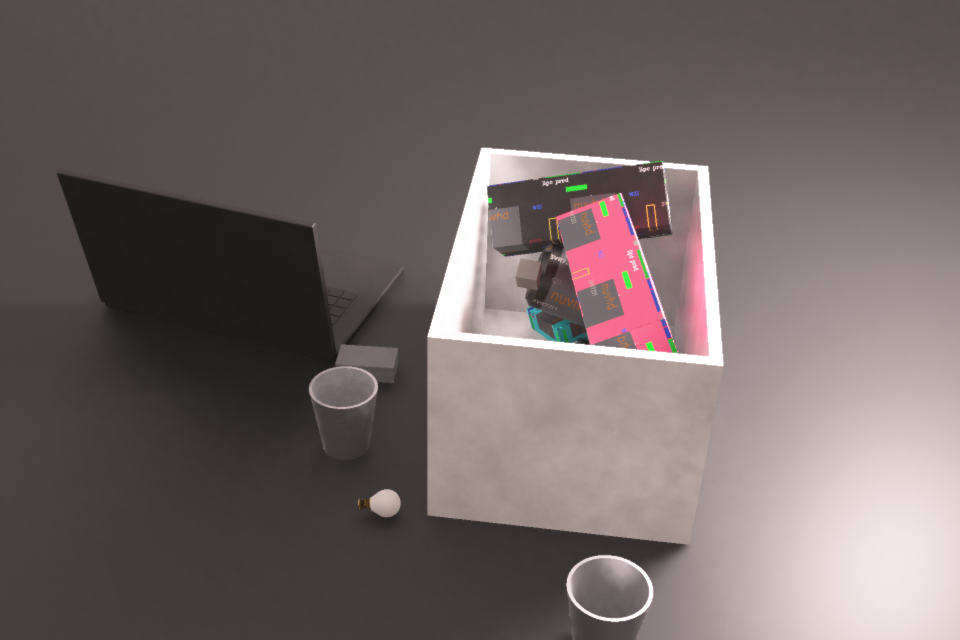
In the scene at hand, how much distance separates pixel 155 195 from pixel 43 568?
1.362 feet

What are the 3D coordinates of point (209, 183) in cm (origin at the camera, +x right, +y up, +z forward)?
(-40.2, 20.3, 169.1)

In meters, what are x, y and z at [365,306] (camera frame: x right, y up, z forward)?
(-0.142, 0.017, 1.416)

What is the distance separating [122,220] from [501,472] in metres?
0.541

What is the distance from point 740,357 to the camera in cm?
137.0

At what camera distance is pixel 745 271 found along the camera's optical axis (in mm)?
1530

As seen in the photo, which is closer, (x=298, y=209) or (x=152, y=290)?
(x=152, y=290)

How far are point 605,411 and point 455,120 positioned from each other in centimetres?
96.6

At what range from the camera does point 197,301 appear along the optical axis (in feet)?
4.423

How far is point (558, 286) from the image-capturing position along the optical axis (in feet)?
3.980

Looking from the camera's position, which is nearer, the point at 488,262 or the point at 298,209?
the point at 488,262

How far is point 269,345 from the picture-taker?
4.453 ft

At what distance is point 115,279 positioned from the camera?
54.13 inches

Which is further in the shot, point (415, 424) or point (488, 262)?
point (488, 262)

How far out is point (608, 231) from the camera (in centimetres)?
113.2

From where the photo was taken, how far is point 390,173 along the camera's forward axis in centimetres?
173.2

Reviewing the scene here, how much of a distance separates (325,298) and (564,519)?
14.57 inches
